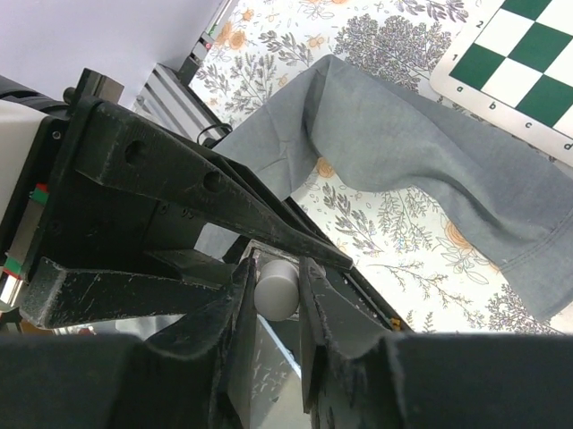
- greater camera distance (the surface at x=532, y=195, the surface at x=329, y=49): the surface at x=329, y=49
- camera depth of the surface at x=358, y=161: 0.400 meters
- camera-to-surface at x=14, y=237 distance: 0.117 meters
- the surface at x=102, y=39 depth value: 0.601 meters
